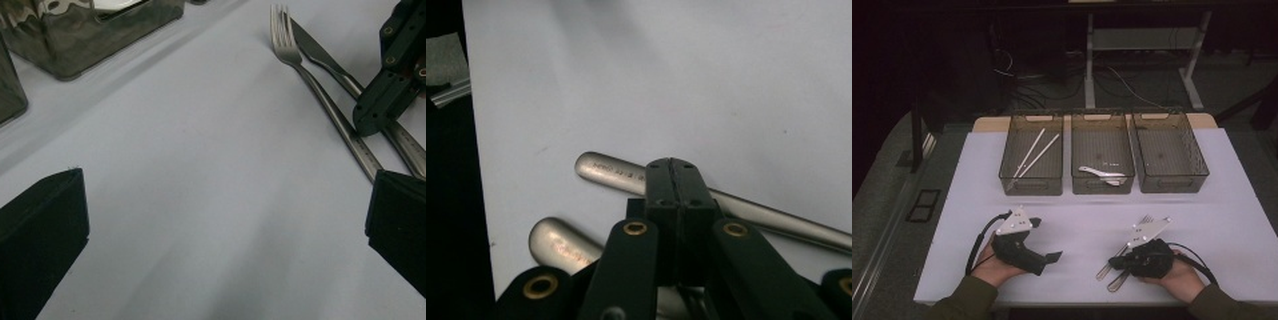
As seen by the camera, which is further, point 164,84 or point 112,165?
point 164,84

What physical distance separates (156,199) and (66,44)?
119mm

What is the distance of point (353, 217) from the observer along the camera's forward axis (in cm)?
16.5

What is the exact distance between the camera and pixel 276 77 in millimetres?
238

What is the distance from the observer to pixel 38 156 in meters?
0.158

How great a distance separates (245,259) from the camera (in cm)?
14.0

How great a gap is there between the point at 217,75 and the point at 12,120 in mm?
147

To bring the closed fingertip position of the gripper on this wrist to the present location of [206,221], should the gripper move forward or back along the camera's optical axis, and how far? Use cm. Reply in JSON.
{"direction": "forward", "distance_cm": 3.6}

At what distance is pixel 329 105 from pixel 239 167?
9.4cm

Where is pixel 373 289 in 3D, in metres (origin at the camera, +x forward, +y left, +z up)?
(0.140, -0.076, -0.062)

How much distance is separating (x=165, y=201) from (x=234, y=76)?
0.416ft

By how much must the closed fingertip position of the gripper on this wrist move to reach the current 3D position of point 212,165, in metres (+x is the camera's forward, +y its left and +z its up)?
(0.060, 0.006, 0.003)

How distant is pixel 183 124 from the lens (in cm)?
19.0

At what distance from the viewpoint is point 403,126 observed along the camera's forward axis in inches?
8.77

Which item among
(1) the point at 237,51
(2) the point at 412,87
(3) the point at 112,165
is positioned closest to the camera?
(3) the point at 112,165

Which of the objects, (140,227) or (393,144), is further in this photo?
(393,144)

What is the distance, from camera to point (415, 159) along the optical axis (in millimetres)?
191

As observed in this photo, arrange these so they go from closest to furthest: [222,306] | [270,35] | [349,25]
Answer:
[222,306] < [270,35] < [349,25]

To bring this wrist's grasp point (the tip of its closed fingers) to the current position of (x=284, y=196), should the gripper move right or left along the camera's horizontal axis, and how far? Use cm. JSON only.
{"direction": "right", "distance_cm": 3.5}

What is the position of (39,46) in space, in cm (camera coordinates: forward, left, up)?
(18.2, 11.4, 7.5)

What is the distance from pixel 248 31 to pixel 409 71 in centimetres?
14.7

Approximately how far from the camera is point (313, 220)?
0.159 metres

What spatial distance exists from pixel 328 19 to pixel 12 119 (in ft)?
1.055

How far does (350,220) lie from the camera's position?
163 mm

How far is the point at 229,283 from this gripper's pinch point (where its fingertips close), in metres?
0.053

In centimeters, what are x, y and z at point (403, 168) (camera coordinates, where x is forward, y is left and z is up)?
(19.3, -12.4, -0.6)

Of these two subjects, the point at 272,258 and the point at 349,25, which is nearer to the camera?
the point at 272,258
